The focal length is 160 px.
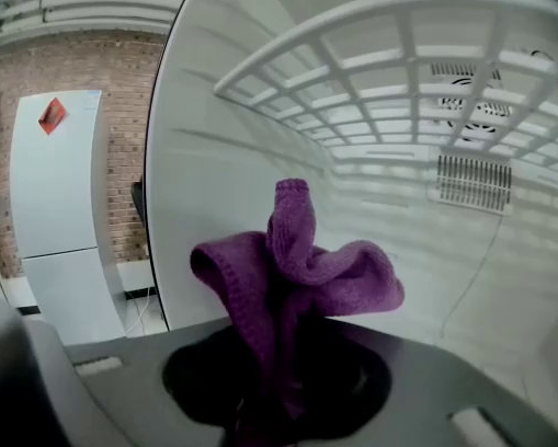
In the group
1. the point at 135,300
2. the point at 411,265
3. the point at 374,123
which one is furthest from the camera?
the point at 135,300

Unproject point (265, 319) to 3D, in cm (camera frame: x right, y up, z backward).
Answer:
(-0.7, -5.1, -7.9)

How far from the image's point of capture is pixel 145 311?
99.6 cm

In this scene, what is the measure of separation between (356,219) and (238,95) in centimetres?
18.1

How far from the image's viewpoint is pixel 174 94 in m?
0.070

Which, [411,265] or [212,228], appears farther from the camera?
[411,265]

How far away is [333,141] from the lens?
0.173 meters

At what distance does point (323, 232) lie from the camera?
22.1 cm

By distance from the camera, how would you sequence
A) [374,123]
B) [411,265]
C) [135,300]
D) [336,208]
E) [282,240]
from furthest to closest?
1. [135,300]
2. [336,208]
3. [411,265]
4. [374,123]
5. [282,240]

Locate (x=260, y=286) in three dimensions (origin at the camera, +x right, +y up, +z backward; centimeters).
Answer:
(-1.0, -3.2, -8.1)

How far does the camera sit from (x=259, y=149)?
12.4 cm

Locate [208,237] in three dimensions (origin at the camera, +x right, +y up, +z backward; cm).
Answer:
(-4.7, -0.9, -10.5)

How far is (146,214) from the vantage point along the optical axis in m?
0.077

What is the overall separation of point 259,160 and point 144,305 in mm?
1590

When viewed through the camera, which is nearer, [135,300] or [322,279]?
[322,279]

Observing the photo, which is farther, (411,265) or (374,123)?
(411,265)

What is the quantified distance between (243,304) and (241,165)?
92 millimetres

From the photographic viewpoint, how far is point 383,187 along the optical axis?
174mm

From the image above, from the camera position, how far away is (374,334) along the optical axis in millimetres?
64

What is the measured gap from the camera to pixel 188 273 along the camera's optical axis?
9.6cm

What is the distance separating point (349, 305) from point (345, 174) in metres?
0.166

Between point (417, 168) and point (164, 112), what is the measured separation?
0.739 ft

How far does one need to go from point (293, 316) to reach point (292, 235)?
0.155 ft
